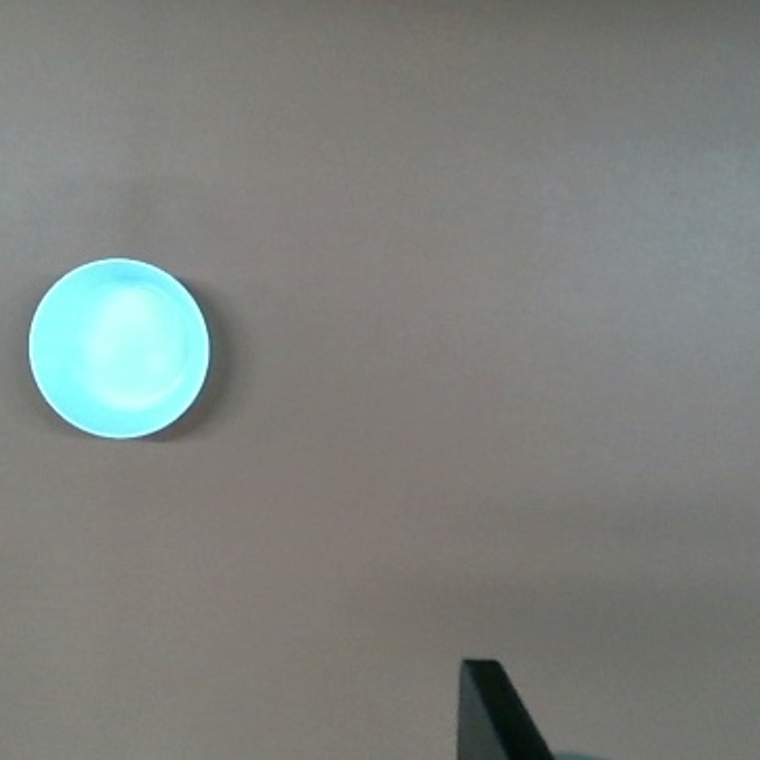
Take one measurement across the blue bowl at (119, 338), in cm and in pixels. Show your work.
True span ≈ 12.0 cm
Opposite edges: (55, 284), (181, 410)
Span in pixels = √((181 − 55)² + (410 − 284)²) = 178 px
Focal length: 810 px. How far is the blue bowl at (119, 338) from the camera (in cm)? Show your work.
Depth = focal length × true span / span in pixels = 810 × 12.0 / 178 = 54.6 cm
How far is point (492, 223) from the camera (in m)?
0.571
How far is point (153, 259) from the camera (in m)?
0.574
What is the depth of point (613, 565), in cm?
59.4
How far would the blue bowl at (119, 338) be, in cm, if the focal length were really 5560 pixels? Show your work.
Depth = focal length × true span / span in pixels = 5560 × 12.0 / 178 = 374.8 cm
